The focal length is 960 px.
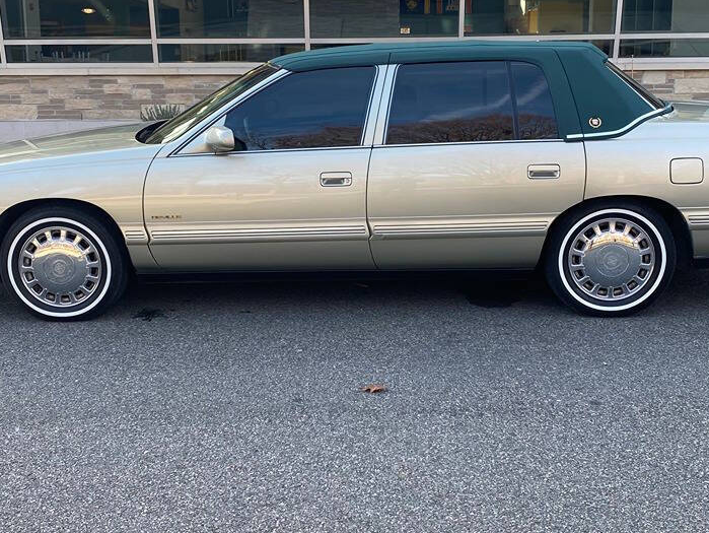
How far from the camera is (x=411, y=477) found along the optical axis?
369cm

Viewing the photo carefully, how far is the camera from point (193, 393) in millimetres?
4614

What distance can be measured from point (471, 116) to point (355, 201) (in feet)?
2.84

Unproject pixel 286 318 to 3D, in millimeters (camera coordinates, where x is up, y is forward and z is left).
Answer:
(-310, 5821, 410)

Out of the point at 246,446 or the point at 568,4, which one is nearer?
the point at 246,446

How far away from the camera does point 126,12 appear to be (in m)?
14.7

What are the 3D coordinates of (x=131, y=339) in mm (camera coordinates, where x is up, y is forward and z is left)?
(-408, 5444, 1257)

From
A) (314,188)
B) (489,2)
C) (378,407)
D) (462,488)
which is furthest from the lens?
(489,2)

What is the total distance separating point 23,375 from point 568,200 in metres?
3.14

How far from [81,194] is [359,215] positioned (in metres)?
1.63

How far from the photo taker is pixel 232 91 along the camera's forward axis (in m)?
5.94

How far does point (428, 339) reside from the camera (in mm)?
5355

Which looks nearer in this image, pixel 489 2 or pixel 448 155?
pixel 448 155

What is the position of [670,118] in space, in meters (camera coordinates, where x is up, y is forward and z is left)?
(0.91, 5.82, -1.94)

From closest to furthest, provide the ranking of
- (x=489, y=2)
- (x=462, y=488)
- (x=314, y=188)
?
1. (x=462, y=488)
2. (x=314, y=188)
3. (x=489, y=2)

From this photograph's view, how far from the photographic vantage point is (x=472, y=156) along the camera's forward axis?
5.60 m

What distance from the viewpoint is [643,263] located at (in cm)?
568

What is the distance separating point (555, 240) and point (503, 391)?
1450 millimetres

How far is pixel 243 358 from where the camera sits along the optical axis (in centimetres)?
510

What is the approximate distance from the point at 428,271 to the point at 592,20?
9993 mm

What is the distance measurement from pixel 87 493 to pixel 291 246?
2.35 m

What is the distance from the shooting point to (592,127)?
5649 mm

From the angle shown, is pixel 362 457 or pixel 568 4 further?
pixel 568 4
